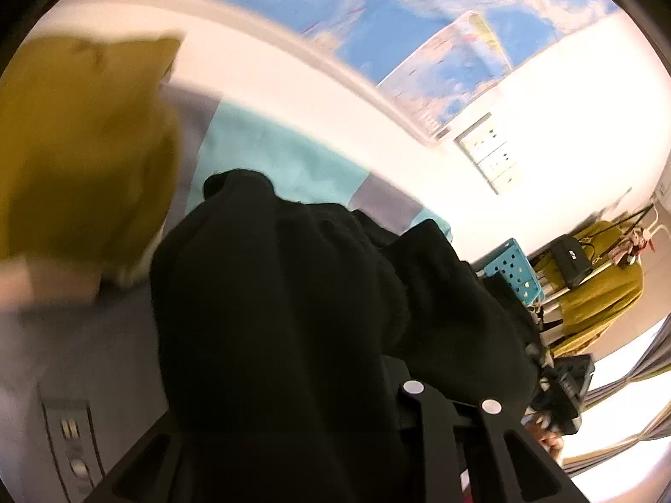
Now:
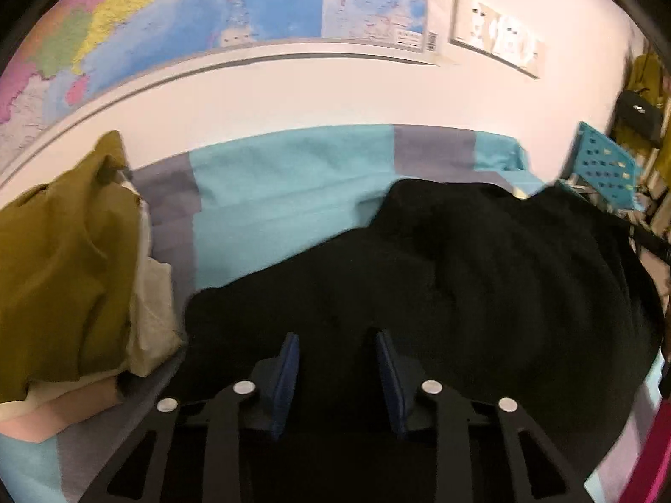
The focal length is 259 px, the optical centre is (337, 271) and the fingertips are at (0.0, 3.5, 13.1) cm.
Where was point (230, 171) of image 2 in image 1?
[238, 136]
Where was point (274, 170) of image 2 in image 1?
[270, 155]
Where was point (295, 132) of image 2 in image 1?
[303, 137]
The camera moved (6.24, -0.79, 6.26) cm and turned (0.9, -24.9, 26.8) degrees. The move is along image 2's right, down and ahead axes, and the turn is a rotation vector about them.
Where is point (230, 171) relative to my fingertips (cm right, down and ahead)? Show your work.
Match in image 1: (238, 136)
Lens distortion: too large to triangulate
Depth ~ 26.2 cm
Right of the camera ~ -12.3 cm
Down from the camera ~ -11.4 cm
Offset = (right, down, depth) - fingertips = (-12.3, -11.4, 26.2) - (0.0, 3.5, 13.1) = (-12.3, -14.9, 13.1) cm
Between the fingers? no
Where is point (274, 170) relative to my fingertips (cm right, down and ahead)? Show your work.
Match in image 1: (270, 155)
Lens distortion: too large to triangulate
Depth ~ 27.8 cm
Right of the camera ~ -7.3 cm
Down from the camera ~ -11.7 cm
Offset = (right, down, depth) - fingertips = (-7.3, -11.7, 27.8) - (0.0, 3.5, 13.1) = (-7.3, -15.2, 14.7) cm
Between the fingers? no
